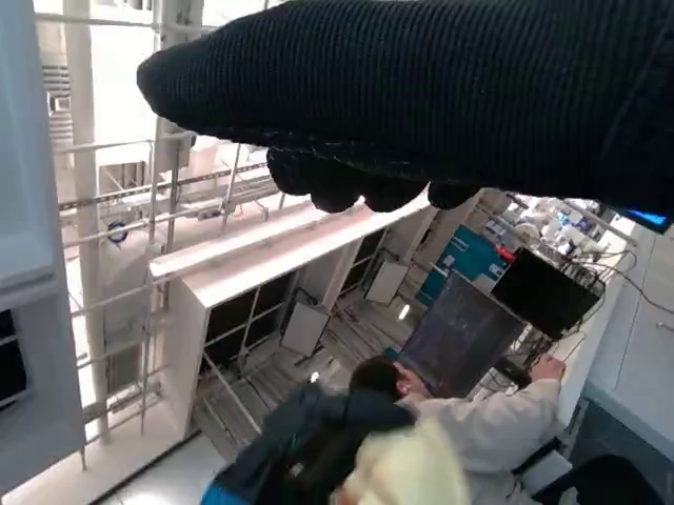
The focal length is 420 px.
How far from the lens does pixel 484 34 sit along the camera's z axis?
0.051m

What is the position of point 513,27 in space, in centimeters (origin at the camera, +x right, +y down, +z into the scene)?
(2.1, -2.6, 5.0)

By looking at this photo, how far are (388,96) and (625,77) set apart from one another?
0.027m

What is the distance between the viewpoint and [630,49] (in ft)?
0.146

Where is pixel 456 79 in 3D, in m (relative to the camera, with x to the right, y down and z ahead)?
(0.015, -0.021, 0.053)

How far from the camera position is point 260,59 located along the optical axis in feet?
0.209

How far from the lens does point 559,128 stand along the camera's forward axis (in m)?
0.049

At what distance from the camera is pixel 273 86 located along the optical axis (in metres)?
0.064

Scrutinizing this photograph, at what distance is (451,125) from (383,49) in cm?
1.3

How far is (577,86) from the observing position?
4.7 cm

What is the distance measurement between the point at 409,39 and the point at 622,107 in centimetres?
2.6

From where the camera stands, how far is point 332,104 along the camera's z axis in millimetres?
60

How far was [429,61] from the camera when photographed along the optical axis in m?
0.053

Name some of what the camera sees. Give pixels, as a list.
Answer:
- seated person (444, 422)
